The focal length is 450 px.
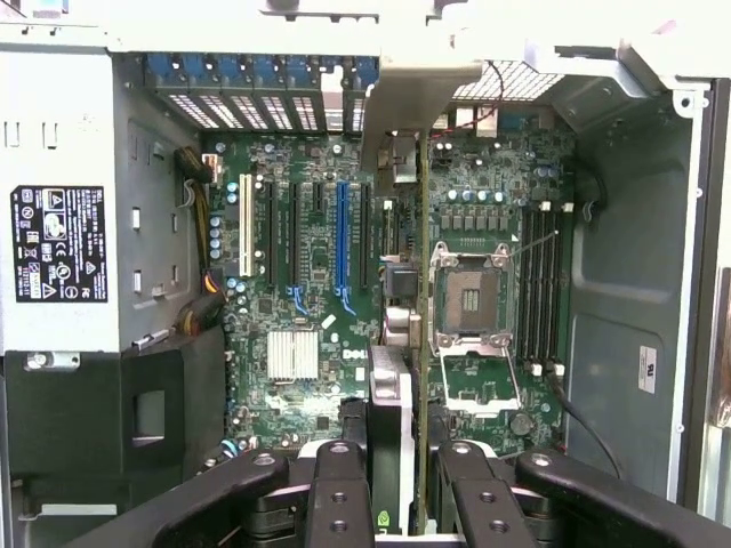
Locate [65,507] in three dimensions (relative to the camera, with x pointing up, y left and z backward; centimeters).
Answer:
(-13.5, 17.6, -26.2)

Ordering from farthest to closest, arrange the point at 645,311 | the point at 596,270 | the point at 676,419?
the point at 596,270
the point at 645,311
the point at 676,419

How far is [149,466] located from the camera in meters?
0.27

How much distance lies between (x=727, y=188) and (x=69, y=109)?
1.203 feet

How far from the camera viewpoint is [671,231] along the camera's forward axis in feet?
0.89

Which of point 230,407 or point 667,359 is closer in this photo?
point 667,359

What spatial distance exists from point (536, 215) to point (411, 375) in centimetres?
30.9

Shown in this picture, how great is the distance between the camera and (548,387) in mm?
409

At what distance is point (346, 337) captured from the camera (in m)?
0.40

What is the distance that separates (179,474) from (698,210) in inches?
13.73

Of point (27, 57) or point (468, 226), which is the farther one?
point (468, 226)

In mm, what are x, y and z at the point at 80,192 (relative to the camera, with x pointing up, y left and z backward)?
(48, 155, -244)

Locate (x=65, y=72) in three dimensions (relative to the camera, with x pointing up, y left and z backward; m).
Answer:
(0.112, 0.161, -0.239)

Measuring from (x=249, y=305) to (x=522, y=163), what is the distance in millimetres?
270

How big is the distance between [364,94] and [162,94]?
0.13 m

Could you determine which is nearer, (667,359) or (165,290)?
(667,359)

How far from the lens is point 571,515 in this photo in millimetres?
94

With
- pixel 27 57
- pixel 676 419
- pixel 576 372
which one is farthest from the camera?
pixel 576 372

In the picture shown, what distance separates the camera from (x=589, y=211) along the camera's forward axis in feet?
1.23

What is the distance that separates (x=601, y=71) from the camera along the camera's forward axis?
0.853ft

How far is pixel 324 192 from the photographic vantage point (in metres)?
0.39

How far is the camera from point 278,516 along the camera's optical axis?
9.4 cm

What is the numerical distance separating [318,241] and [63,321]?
0.660ft
